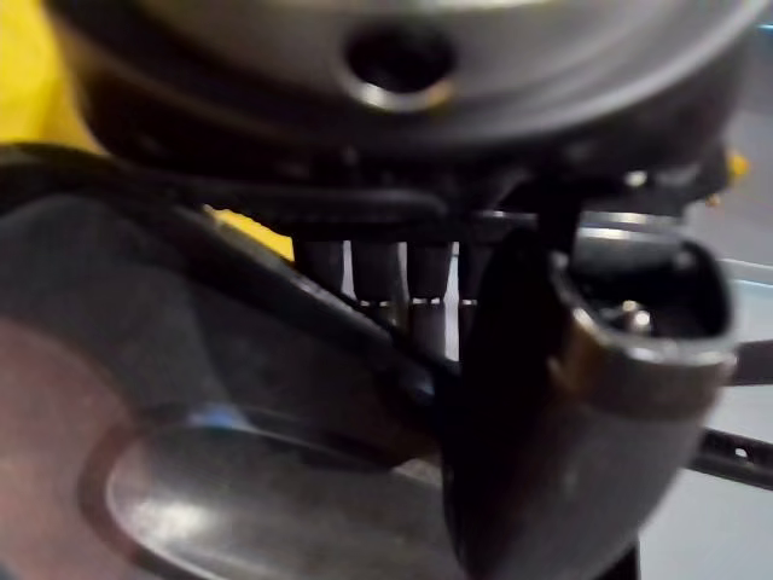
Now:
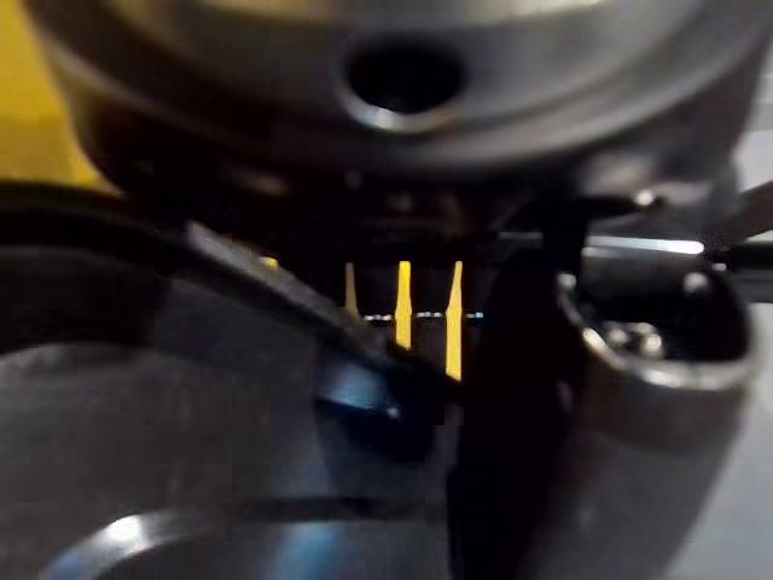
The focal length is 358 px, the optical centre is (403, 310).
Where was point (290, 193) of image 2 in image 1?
on the gripper
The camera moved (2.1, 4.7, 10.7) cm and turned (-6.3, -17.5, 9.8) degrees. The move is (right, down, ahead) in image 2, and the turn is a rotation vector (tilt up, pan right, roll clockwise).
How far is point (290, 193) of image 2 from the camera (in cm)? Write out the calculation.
In image 1: it moves with the camera, so can't triangulate
Depth ≈ 5.6 cm
